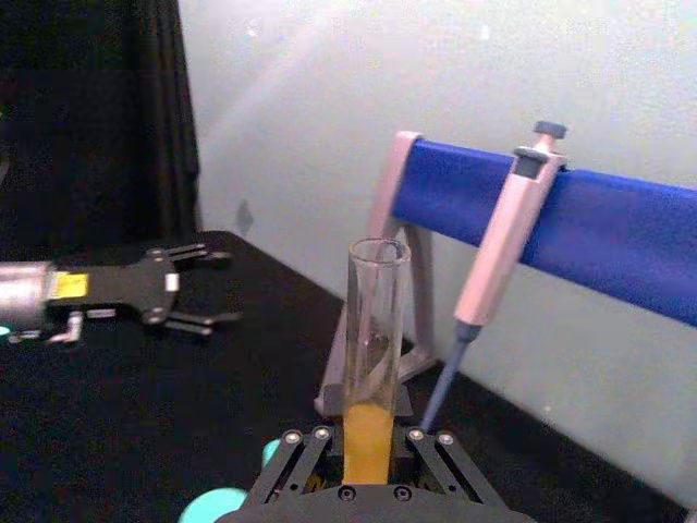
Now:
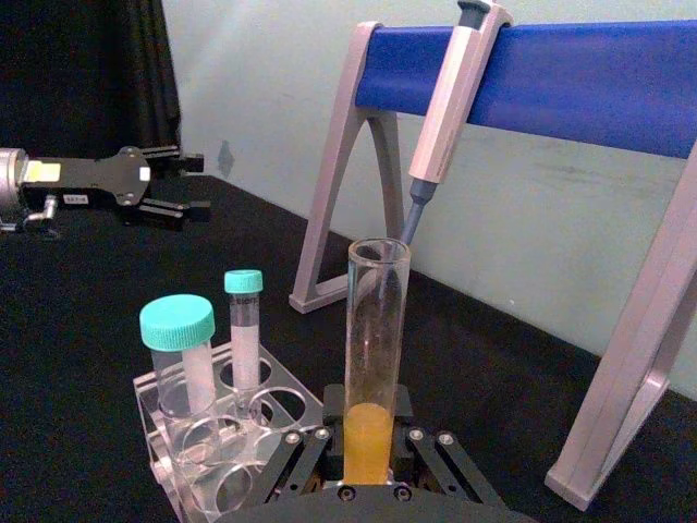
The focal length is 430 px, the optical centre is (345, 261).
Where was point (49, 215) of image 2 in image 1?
[75, 336]
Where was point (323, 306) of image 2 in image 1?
hidden
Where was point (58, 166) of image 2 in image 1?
[84, 277]
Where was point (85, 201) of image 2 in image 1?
[110, 314]
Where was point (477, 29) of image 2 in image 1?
[534, 179]
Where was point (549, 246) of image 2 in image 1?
[591, 361]
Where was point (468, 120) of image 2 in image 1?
[518, 259]
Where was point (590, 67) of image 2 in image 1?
[659, 233]
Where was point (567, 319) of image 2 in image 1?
[610, 438]
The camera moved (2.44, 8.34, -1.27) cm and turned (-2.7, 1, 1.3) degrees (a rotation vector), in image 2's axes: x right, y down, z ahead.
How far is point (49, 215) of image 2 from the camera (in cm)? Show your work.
Match in image 1: (75, 336)
Lens distortion: small
Corrected for the turn = (75, 336) rotated by (2.7, -1, -1.3) degrees = (68, 322)
Shift in y = 322 - 215 = 107 px
Pixels from centre = 322 - 261 = 61 px
Depth = (focal length × move down - pixels from centre × move ahead) / shift = (430 × 8.34 - 61 × (-1.27)) / 107 = (3586.2 - (-77.47)) / 107 = 3663.67 / 107 = 34.2 cm
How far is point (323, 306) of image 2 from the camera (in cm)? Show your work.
Match in image 1: hidden, so can't triangulate
Depth ≈ 45.8 cm
